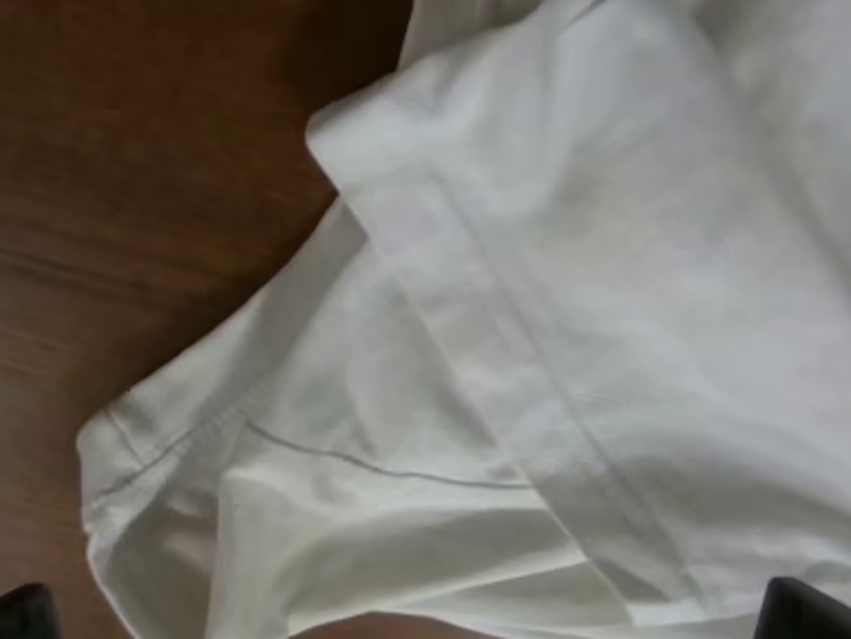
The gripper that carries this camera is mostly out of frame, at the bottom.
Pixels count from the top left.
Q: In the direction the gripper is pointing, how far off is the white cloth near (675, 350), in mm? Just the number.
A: 88
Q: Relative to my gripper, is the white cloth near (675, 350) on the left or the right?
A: right
